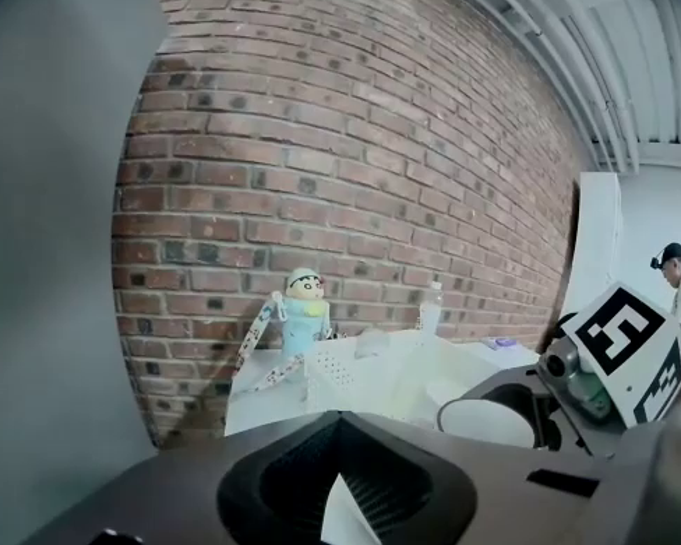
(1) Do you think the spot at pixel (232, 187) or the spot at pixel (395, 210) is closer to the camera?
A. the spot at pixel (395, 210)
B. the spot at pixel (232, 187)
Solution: B. the spot at pixel (232, 187)
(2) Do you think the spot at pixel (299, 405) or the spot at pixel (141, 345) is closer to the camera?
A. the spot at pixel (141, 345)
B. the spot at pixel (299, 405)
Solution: B. the spot at pixel (299, 405)
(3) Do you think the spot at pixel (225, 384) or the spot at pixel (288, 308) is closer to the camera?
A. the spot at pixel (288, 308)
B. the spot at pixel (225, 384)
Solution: A. the spot at pixel (288, 308)
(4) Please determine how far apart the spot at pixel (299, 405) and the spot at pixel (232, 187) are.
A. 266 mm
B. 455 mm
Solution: B. 455 mm
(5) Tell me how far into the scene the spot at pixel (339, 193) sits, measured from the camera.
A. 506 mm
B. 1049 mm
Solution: A. 506 mm
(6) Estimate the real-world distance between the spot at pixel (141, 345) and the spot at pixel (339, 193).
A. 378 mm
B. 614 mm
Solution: B. 614 mm
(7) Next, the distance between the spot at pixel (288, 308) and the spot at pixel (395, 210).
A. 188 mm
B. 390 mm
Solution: B. 390 mm
